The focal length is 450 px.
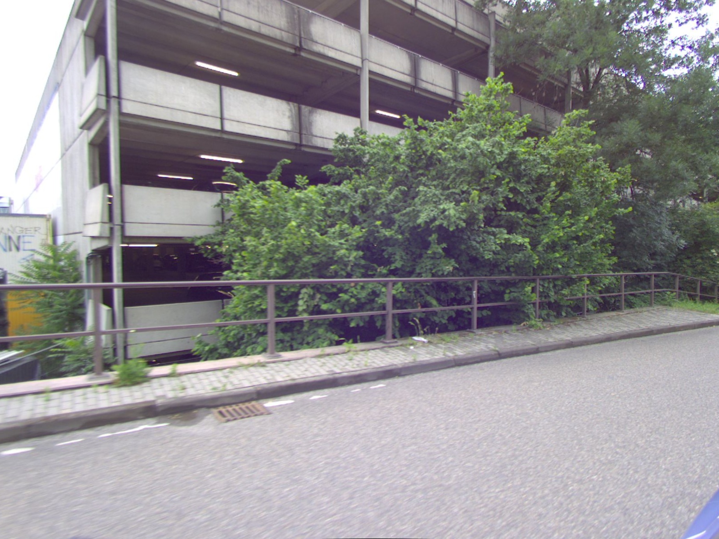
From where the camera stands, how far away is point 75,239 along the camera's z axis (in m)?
15.2

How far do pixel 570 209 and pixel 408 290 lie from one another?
4366 mm

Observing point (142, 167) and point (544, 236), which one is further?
point (142, 167)

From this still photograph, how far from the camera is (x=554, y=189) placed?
440 inches

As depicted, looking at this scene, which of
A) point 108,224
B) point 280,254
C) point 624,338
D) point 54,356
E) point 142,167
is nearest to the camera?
point 280,254

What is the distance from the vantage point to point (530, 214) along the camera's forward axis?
34.6 feet

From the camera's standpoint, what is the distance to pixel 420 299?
8419 millimetres

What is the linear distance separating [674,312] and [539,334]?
6.25 m

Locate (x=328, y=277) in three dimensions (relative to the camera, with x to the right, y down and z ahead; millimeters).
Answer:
(-523, 137, 7694)

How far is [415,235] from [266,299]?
304 cm

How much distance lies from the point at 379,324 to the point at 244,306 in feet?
7.38

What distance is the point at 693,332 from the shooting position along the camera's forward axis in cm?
970

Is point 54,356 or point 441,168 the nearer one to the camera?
point 441,168

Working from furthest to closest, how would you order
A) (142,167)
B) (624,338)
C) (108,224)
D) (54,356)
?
1. (142,167)
2. (54,356)
3. (108,224)
4. (624,338)

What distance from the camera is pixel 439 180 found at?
8.47 m

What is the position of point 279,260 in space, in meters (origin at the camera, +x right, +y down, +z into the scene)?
(-1.32, -0.14, 7.46)

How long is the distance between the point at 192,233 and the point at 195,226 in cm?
21

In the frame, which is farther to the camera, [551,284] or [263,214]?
[551,284]

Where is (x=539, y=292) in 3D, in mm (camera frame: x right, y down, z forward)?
(3837, 464, 9371)

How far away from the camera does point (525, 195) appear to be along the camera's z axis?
10.3 m

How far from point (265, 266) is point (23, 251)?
1645cm

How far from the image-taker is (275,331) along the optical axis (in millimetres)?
7509

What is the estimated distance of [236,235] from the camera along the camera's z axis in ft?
36.4
